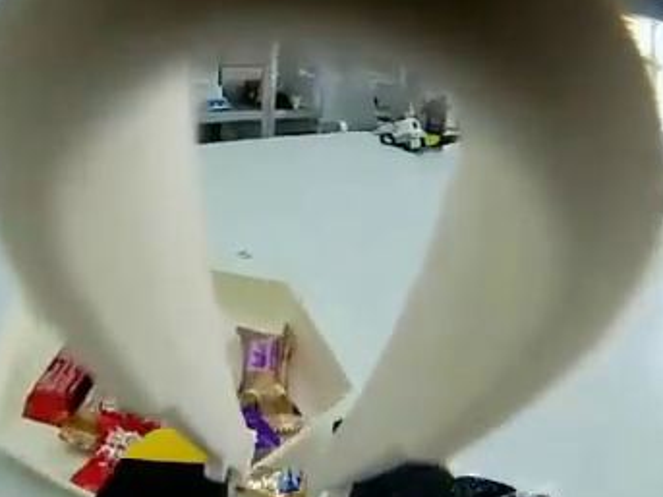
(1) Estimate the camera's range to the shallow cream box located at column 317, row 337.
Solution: 22.2 cm
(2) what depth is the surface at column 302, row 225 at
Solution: 48.0 cm
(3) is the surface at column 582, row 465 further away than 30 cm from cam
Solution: nope
